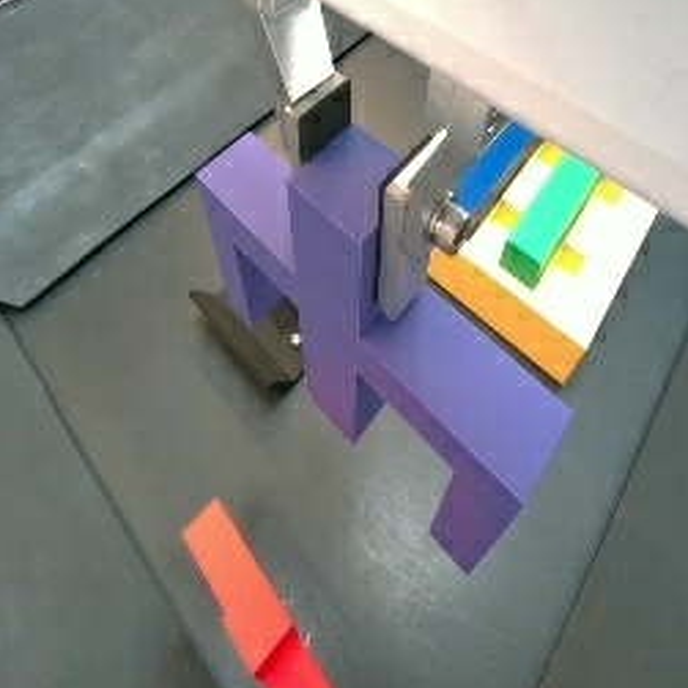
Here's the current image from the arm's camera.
Input: Where along the depth axis is the point at (420, 596), counting from the camera in centimetres? Answer in JSON.
Output: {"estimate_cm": 34.5}
Input: Work out how far the point at (17, 245) is from the point at (42, 653). (in centimetres) Answer in JSON.
Output: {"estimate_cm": 32.0}
Input: Depth estimate for the point at (308, 289), please. (in centimetres) Answer in JSON.
Output: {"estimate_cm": 15.2}
Input: The point at (420, 596) and the point at (538, 363): distance in centimetres? Answer in JSON.
Output: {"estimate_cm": 20.8}
Input: Which one's nearer, the point at (42, 653) or the point at (34, 26)? Answer in JSON.
Output: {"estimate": "point at (42, 653)"}
Input: Tell me the distance from the camera to the point at (17, 245). (in centimetres) Answer in JSON.
Output: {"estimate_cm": 45.2}
